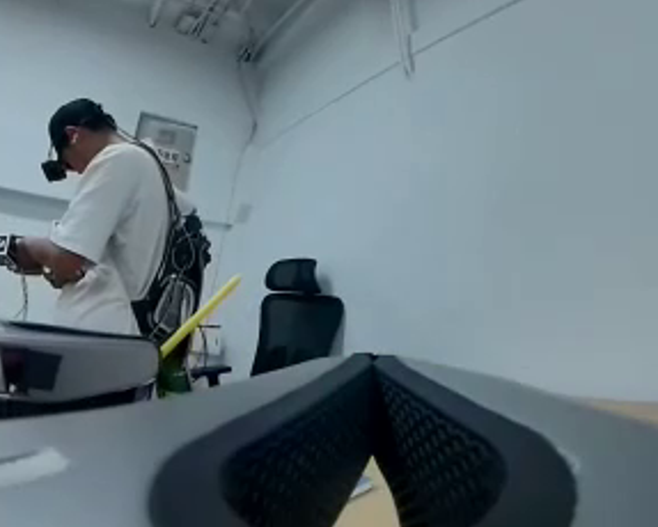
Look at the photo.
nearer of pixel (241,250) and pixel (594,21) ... Pixel (594,21).
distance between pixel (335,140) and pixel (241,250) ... 1.2 m.
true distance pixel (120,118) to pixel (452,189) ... 2.2 m.
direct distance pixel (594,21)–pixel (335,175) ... 1.3 m.
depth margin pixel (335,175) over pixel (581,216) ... 0.9 m.
